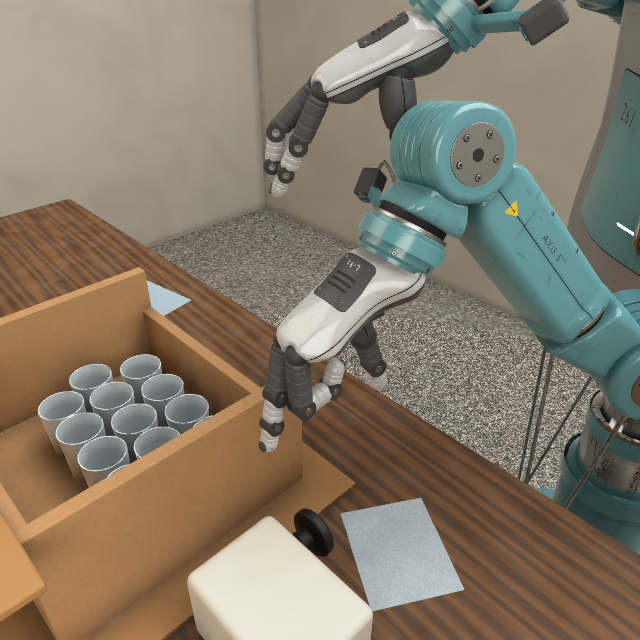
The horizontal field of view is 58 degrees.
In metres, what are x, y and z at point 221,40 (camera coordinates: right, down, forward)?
(-0.466, -1.322, 2.729)

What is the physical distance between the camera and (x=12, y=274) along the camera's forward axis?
1140 mm

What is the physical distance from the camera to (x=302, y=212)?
3121mm

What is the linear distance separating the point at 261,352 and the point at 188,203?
2217mm

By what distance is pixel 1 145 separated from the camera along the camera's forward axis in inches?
88.56

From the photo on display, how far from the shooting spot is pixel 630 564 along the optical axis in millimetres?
617

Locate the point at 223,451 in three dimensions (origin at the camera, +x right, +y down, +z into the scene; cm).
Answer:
(-9.6, 13.1, 57.5)

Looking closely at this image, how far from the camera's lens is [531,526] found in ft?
2.15

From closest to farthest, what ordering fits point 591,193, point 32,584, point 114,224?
point 32,584 < point 591,193 < point 114,224

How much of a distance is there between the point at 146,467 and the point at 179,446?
3.5 cm

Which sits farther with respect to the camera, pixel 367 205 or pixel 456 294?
pixel 367 205

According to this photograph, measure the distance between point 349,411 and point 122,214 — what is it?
224.1 centimetres

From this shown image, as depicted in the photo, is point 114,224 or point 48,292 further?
point 114,224

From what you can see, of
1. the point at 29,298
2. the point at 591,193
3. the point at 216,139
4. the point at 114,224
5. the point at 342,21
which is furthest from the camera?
the point at 216,139

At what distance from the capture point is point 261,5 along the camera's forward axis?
9.003 ft

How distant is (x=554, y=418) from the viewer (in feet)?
6.18

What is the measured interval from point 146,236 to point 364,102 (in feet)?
4.05

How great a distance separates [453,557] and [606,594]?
15.4 cm

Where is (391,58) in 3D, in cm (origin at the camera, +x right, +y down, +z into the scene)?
(5.2, -19.0, 41.9)

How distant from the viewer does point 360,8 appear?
2.35 meters

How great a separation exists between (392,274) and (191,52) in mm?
2624

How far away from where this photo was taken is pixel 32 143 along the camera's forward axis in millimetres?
2326

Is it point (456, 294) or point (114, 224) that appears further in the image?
point (114, 224)
